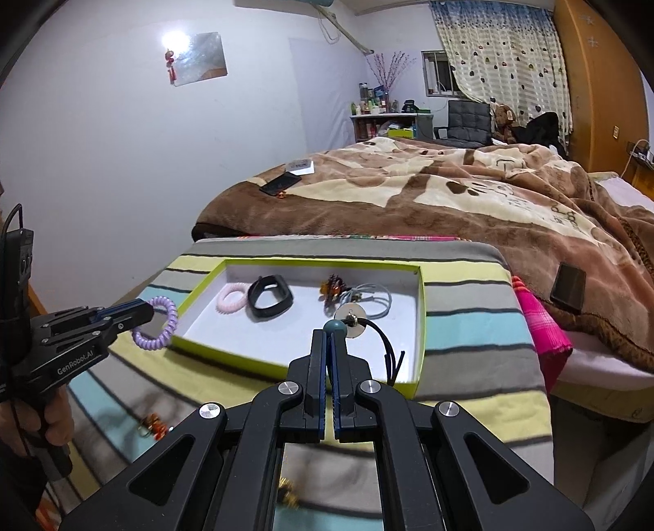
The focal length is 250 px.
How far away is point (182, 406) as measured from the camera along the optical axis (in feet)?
0.65

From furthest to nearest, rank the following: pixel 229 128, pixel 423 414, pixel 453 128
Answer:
pixel 453 128 → pixel 229 128 → pixel 423 414

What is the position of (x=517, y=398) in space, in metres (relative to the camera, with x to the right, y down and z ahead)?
(0.166, 0.107, 0.150)

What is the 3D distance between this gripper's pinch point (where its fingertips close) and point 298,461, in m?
0.11

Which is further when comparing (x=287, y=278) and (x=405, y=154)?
(x=405, y=154)

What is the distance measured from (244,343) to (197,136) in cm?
155.0

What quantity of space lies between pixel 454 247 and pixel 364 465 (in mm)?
315

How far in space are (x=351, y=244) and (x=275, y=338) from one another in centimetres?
19.6

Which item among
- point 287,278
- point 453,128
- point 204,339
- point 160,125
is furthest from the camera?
point 453,128

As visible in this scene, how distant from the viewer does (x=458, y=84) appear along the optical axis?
5.223 feet

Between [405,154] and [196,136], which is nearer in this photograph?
[405,154]

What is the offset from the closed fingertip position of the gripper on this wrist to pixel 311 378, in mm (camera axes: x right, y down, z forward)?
(-6, 0, -45)

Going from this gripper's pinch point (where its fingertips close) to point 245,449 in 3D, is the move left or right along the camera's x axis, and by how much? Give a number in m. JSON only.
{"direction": "left", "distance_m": 0.021}

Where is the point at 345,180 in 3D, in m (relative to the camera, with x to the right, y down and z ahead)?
(0.069, -0.329, 0.840)

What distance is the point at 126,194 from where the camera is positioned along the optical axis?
1053 millimetres

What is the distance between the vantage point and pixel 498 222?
524 millimetres

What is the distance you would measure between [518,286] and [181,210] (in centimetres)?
165.8

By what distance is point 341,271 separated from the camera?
311mm

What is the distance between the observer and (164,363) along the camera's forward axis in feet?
0.81

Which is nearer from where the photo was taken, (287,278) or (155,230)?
(287,278)

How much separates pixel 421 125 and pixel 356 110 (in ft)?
2.31

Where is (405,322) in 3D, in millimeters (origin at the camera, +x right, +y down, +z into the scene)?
(84, 50, 253)

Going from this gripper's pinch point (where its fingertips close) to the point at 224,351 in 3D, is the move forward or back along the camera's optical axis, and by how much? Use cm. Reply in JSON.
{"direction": "forward", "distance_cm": 8.4}

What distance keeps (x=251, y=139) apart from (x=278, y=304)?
1685 millimetres

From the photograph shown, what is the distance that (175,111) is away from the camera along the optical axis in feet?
3.55

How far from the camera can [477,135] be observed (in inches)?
67.35

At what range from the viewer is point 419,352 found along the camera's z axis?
19.8 cm
